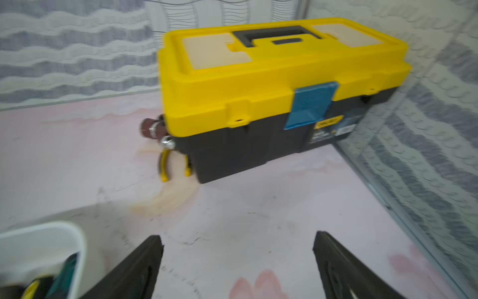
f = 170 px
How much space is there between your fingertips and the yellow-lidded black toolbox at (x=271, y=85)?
0.15m, roughly.

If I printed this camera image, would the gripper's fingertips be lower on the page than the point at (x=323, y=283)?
No.

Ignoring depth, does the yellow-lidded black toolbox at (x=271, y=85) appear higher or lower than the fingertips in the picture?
In the picture, the yellow-lidded black toolbox at (x=271, y=85) appears higher than the fingertips.

